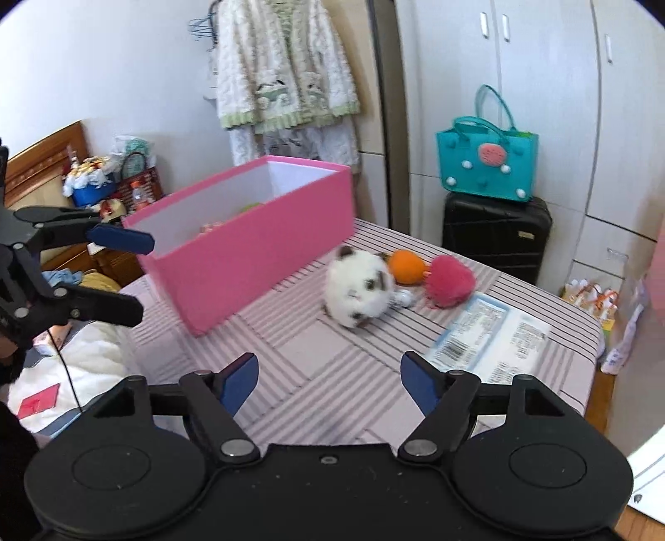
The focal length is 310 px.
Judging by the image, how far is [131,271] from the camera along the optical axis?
109.2cm

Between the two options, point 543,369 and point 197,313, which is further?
point 197,313

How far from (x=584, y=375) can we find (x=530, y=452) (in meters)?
0.28

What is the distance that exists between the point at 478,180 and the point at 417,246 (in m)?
0.57

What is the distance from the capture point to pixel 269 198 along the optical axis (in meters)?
0.57

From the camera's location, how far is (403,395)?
250mm

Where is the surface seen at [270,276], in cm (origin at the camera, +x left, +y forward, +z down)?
(7.2, 38.2, -1.7)

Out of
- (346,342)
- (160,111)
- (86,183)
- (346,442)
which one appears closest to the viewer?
(346,442)

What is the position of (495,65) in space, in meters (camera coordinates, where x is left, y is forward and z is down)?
(-0.535, 0.691, -0.718)

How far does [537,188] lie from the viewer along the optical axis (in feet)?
2.78

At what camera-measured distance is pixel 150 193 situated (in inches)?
43.89

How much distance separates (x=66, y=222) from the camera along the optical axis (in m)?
0.17

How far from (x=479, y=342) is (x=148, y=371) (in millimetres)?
345

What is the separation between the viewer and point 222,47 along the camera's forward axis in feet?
2.58

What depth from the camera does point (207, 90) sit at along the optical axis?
1280mm

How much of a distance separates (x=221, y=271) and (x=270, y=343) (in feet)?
0.31

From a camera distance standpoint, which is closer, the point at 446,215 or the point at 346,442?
the point at 346,442

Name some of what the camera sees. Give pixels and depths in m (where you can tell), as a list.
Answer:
- plush [360, 287]: 0.284 m
- box [258, 250]: 0.350 m
- wooden nightstand [104, 250]
